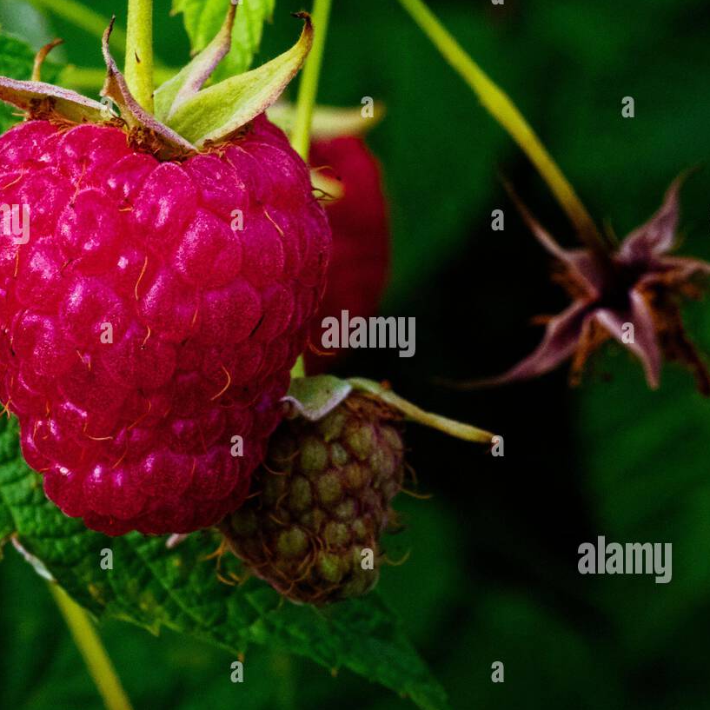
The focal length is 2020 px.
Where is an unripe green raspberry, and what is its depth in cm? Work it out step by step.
Position in the image: (321, 503)
Opposite edges: (278, 592), (373, 400)
Size in the image = √((373 − 278)² + (592 − 400)²) = 214 px
True size ≈ 1.1 cm
Distance from the camera = focal length × true size ÷ size in the image = 2020 × 1.1 ÷ 214 = 10.4 cm
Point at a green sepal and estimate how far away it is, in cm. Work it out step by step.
Position in the image: (339, 388)
Opposite edges: (292, 386), (493, 434)
Size in the image = √((493 − 292)² + (434 − 386)²) = 207 px
True size ≈ 1.1 cm
Distance from the camera = focal length × true size ÷ size in the image = 2020 × 1.1 ÷ 207 = 10.7 cm
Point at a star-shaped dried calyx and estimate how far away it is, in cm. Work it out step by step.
Position in the image: (620, 301)
Opposite edges: (481, 385), (693, 258)
Size in the image = √((693 − 481)² + (385 − 258)²) = 247 px
True size ≈ 1.5 cm
Distance from the camera = focal length × true size ÷ size in the image = 2020 × 1.5 ÷ 247 = 12.3 cm
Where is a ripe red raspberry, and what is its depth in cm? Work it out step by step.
Position in the image: (142, 312)
Opposite edges: (121, 129), (149, 533)
Size in the image = √((149 − 121)² + (533 − 129)²) = 405 px
True size ≈ 2.0 cm
Distance from the camera = focal length × true size ÷ size in the image = 2020 × 2.0 ÷ 405 = 10.0 cm
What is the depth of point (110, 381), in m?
0.099
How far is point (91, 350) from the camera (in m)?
0.099
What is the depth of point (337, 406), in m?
0.106
